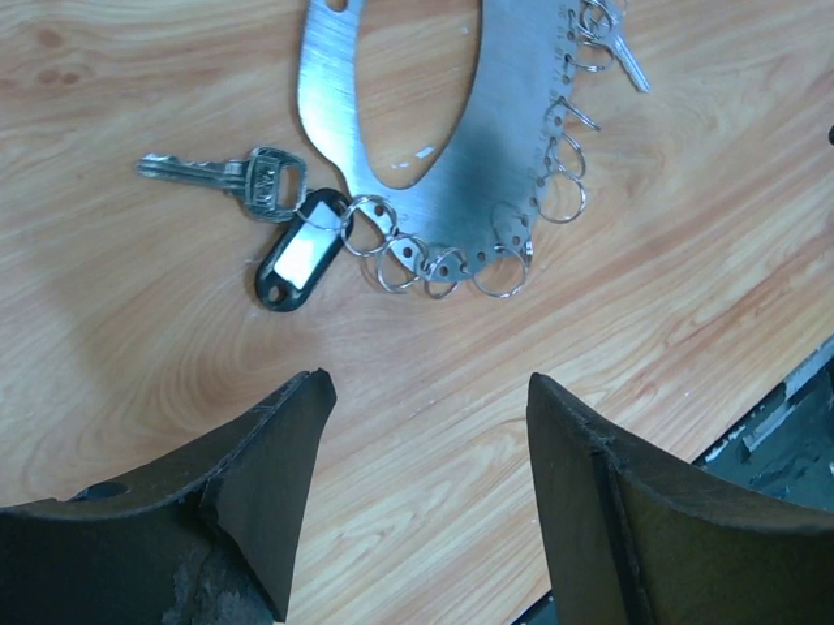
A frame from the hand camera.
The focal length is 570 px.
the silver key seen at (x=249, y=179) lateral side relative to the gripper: Left.
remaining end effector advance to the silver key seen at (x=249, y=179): 7.2 cm.
